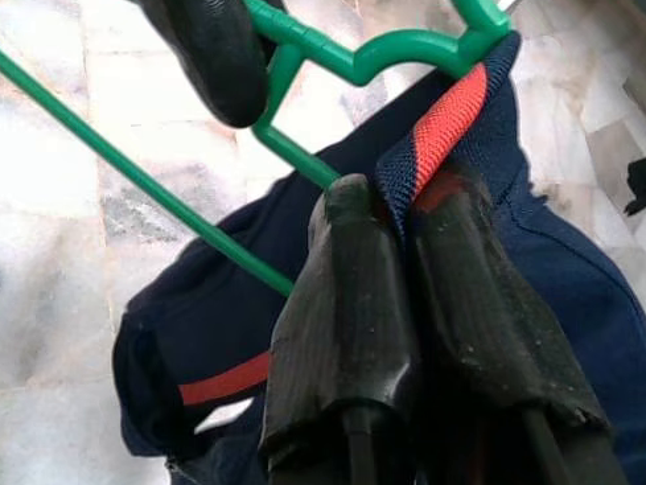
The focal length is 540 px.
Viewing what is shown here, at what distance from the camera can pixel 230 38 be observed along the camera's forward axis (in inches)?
4.77

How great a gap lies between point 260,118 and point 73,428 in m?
0.75

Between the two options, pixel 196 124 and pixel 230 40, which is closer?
pixel 230 40

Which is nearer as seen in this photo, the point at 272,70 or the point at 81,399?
the point at 272,70

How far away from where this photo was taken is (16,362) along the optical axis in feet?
2.45

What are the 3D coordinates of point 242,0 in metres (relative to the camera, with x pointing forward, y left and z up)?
(0.124, 0.019, 0.057)

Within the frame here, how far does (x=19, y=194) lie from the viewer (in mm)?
813

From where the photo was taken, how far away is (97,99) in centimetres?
89.9

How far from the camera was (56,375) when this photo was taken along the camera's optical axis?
0.76m

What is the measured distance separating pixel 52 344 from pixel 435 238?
2.701 feet

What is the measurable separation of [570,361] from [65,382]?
0.82 m

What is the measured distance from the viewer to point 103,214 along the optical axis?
0.85 metres

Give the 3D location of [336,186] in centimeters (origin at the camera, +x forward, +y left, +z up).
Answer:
(8.1, -0.2, 0.8)

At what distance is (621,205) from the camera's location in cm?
132.1

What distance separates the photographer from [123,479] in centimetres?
75.4

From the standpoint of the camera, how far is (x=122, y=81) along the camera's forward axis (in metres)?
0.92

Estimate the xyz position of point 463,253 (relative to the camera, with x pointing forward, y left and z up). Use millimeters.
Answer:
(65, -17, -1)

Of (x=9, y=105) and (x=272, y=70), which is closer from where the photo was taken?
(x=272, y=70)

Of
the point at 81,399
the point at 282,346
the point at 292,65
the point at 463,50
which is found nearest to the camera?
the point at 282,346

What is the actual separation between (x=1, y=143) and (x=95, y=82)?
0.594ft

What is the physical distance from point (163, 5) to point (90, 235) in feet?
2.58

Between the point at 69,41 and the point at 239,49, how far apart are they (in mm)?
937

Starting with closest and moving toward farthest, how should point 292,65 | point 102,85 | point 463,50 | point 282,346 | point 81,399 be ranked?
point 282,346, point 463,50, point 292,65, point 81,399, point 102,85
